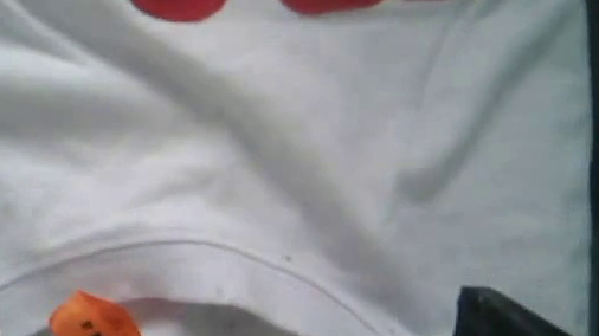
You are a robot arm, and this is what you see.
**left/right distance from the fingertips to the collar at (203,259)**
0.3 inches left

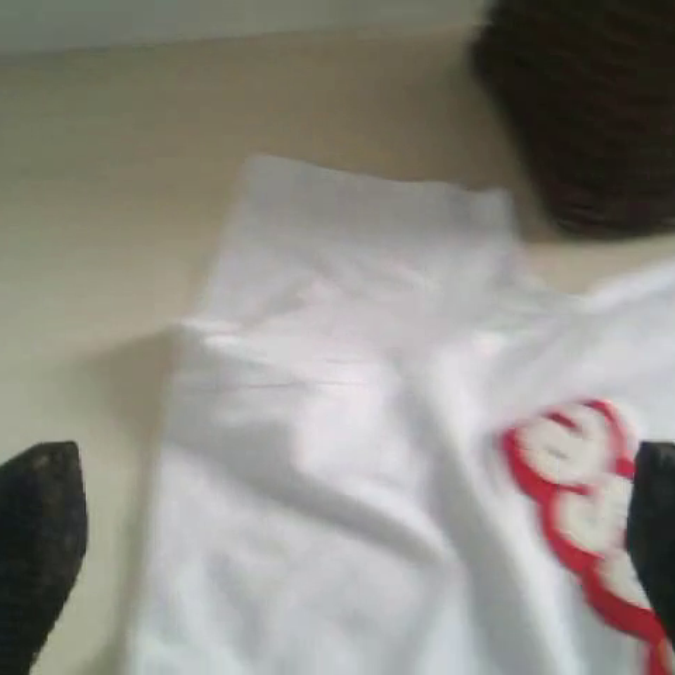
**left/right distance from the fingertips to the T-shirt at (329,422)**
0.5 inches left

